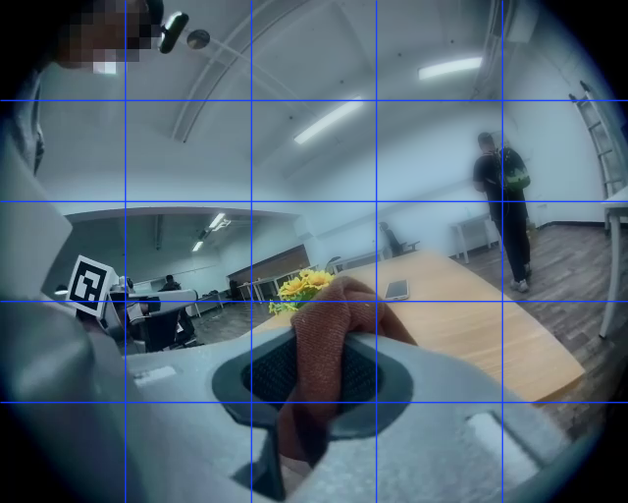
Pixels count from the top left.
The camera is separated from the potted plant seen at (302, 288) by 0.34 meters.
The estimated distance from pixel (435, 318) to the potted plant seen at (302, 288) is 0.32 meters.
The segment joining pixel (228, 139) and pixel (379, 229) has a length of 3.58 meters.
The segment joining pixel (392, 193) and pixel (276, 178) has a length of 2.72 meters.
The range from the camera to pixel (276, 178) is 3.33 meters.
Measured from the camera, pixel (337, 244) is 3.77 meters away.
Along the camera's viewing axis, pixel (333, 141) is 2.81 meters out.
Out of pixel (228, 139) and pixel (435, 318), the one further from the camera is pixel (228, 139).
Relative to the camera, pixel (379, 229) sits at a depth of 3.17 meters.
